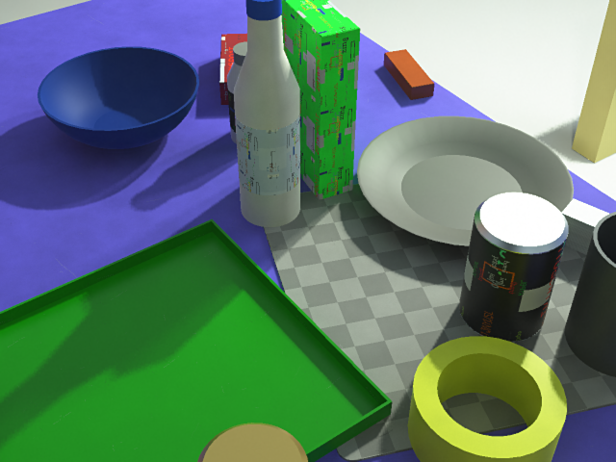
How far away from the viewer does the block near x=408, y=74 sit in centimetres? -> 102.0 centimeters
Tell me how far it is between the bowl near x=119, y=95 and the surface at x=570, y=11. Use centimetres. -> 259.7 centimeters
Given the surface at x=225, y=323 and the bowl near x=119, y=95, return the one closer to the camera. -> the surface at x=225, y=323
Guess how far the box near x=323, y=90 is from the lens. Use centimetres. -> 77.8 centimeters
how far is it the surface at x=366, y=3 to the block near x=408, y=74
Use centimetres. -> 231.8 centimeters
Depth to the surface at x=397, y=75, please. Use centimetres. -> 103.6 centimeters
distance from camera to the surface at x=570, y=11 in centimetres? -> 319.1 centimeters
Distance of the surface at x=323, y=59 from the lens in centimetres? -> 75.6 centimeters
